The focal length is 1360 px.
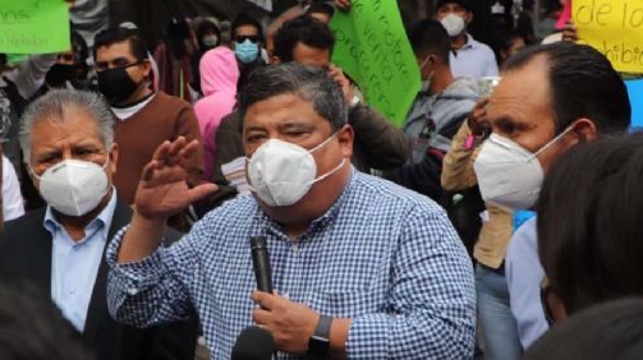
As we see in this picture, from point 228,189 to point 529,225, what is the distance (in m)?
3.03

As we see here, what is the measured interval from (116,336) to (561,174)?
185 cm

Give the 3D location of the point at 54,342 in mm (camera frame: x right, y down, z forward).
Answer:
(-251, 153, 1279)

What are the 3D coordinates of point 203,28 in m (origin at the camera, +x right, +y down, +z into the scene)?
(-1.13, -1.45, 13.05)

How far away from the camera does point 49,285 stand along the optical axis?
3901mm

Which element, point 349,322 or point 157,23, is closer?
point 349,322

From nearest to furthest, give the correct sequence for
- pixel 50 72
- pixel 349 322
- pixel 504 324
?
pixel 349 322, pixel 504 324, pixel 50 72

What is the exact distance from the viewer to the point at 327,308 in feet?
10.4

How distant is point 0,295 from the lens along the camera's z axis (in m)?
1.30

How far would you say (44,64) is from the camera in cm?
832

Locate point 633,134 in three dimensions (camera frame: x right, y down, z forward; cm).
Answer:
(54, -8, 238)

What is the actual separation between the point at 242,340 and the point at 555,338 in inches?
45.9

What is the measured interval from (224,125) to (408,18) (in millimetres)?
9016

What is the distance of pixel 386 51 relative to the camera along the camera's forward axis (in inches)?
255

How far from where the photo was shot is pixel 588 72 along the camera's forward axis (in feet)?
11.6

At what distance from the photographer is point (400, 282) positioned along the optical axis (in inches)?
124

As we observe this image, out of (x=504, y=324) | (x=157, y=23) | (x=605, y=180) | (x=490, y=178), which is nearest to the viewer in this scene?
(x=605, y=180)

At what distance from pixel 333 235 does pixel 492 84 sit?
2976mm

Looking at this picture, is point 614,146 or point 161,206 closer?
point 614,146

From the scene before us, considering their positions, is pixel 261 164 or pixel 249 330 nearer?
pixel 249 330

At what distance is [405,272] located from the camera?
3153 mm

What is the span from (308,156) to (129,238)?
1.63 ft

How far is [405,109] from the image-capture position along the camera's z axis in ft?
20.7
